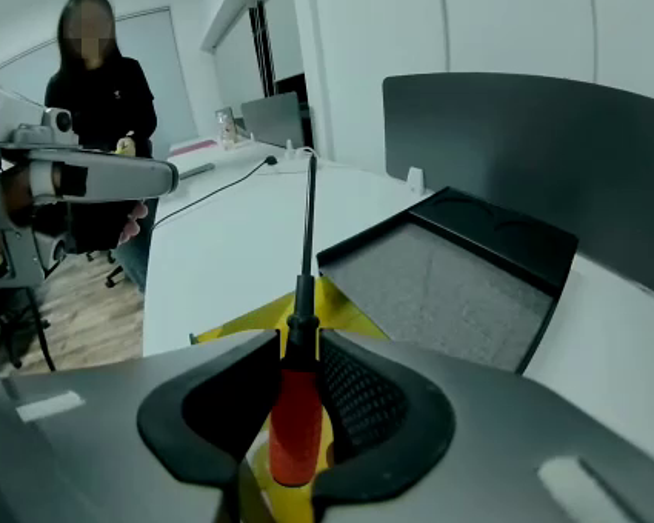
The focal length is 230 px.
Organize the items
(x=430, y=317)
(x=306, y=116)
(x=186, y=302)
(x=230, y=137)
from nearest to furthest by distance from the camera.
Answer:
(x=430, y=317), (x=186, y=302), (x=306, y=116), (x=230, y=137)

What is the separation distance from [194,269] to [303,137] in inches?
26.89

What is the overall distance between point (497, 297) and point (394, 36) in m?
0.63

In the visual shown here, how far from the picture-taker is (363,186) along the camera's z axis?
1.833 ft

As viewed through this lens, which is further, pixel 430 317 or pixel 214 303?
pixel 214 303

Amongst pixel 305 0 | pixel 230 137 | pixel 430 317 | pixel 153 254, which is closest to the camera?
pixel 430 317

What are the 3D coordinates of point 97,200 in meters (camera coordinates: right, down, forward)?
(-0.151, -0.034, 0.107)

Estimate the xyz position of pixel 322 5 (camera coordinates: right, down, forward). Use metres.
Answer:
(0.013, -0.833, 0.484)

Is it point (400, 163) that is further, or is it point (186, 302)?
point (400, 163)

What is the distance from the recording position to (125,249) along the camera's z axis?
728 millimetres

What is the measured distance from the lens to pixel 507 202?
0.35 metres

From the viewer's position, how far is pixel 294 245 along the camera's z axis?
15.76 inches

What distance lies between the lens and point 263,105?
955mm

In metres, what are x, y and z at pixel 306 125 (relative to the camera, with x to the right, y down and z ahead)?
(-0.074, -0.561, 0.849)

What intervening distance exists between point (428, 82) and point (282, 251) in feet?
1.36

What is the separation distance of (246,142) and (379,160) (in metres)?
1.02

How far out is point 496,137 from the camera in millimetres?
307

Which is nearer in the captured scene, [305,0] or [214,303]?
[214,303]

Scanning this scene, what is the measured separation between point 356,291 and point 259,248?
233 mm

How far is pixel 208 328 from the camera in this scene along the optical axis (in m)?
0.28

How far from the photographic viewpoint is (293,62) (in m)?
1.00

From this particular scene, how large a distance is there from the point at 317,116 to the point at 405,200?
557 mm

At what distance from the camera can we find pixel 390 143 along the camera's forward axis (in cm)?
49.5
